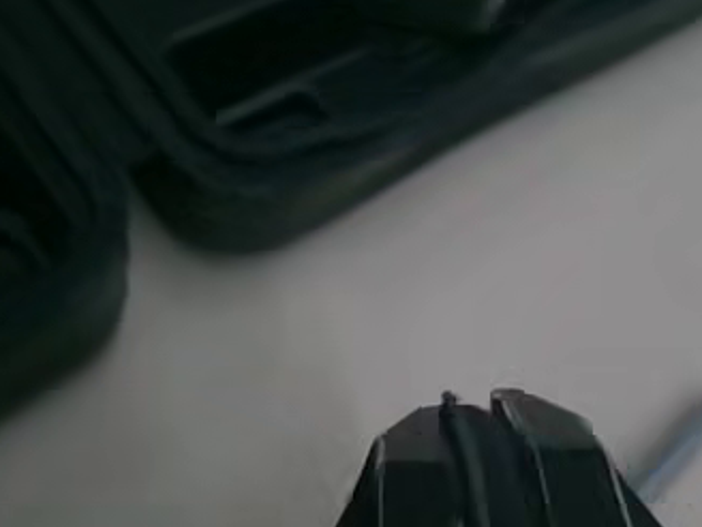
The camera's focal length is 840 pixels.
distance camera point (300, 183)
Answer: Maybe 13.6 cm.
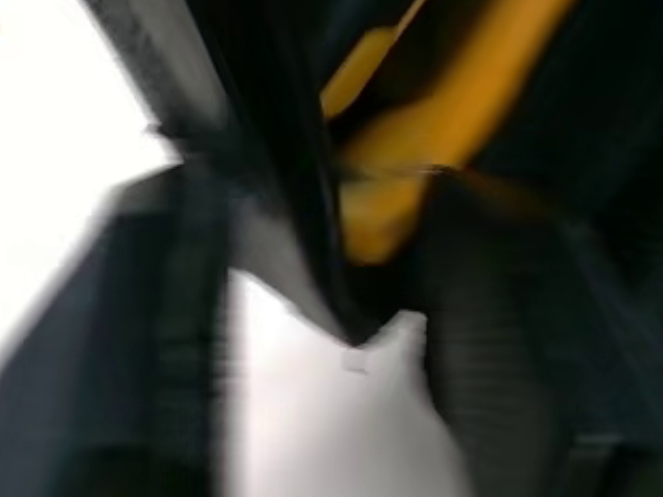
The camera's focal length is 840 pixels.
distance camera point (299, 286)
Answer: Maybe 9.1 cm.
